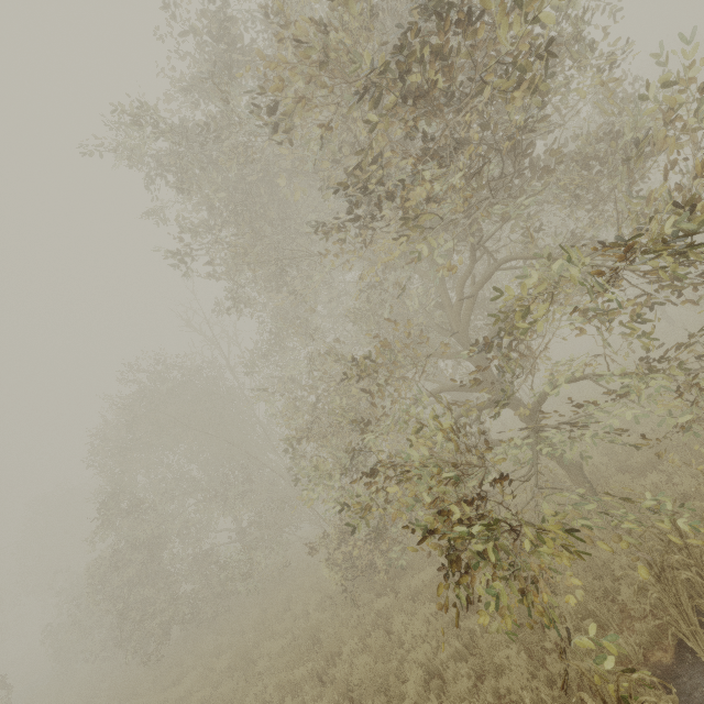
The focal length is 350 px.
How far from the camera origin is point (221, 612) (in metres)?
15.5

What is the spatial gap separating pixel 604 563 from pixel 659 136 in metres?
7.28

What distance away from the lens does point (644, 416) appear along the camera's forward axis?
196 inches

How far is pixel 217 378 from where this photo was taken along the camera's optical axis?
1902 cm

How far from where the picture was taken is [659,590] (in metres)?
4.57

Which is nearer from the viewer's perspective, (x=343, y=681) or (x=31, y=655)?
(x=343, y=681)

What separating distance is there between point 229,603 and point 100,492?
809cm

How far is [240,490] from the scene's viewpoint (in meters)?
14.8

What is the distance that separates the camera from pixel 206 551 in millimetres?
16469

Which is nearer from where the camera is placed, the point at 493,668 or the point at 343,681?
the point at 493,668

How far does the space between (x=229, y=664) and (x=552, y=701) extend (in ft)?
34.3

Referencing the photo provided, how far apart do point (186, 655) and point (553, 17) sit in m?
19.8

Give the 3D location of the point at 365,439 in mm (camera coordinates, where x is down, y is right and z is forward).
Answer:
(1585, 249, 6379)

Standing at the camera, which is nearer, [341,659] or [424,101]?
[424,101]

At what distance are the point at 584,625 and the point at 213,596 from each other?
16.6 m

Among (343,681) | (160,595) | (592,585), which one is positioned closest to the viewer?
(592,585)

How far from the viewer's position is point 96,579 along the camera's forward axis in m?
14.9

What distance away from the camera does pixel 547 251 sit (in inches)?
168

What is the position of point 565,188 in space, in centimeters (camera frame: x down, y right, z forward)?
(-304, 399, 656)

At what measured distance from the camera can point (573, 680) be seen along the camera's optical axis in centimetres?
490

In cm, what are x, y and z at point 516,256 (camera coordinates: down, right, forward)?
(-171, 295, 631)

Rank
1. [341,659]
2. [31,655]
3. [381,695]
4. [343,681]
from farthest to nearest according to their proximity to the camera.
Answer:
[31,655], [341,659], [343,681], [381,695]
